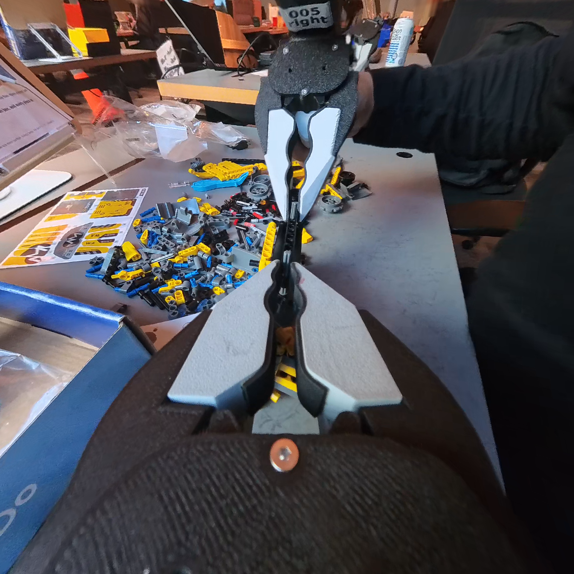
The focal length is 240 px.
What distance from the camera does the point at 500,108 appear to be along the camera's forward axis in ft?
0.902

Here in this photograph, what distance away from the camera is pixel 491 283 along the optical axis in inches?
7.82

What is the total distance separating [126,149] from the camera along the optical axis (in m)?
0.426

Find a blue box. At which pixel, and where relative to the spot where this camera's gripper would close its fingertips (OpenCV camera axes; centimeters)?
(62, 372), offset (-15.4, 7.4, 1.3)

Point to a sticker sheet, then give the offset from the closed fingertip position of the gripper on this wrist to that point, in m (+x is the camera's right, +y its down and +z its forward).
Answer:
(77,226), offset (-0.292, -0.069, 0.184)

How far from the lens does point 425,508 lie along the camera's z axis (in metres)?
0.043

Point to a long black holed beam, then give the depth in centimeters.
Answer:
[290,239], 19.1 centimeters

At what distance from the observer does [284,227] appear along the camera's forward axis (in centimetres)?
20.9

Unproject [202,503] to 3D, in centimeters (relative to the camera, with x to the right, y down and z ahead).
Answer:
(-1.5, 3.9, 4.3)

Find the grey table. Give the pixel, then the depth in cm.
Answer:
(388, 248), 31.2 cm

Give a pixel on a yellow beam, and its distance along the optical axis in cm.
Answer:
(268, 245), 19.9 cm

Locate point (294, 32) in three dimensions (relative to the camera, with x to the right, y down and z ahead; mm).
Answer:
(7, -221, 209)

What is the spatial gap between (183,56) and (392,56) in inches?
117.08

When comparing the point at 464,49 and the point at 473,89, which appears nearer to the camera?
the point at 473,89

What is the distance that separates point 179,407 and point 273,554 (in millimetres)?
37

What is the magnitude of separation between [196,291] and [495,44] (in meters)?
1.236

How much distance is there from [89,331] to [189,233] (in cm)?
17.2

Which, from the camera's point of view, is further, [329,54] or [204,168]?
[204,168]

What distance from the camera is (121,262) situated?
282mm

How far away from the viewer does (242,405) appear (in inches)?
2.70

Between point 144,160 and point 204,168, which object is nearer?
point 204,168

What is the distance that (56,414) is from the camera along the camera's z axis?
0.407 ft
